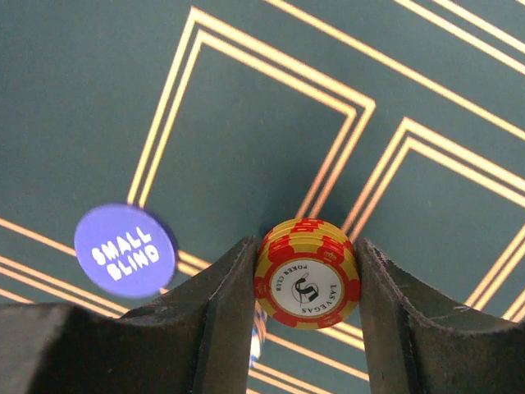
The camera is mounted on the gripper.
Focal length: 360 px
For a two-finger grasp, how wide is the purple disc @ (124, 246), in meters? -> 0.047 m.
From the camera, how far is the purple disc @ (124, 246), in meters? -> 0.162 m.
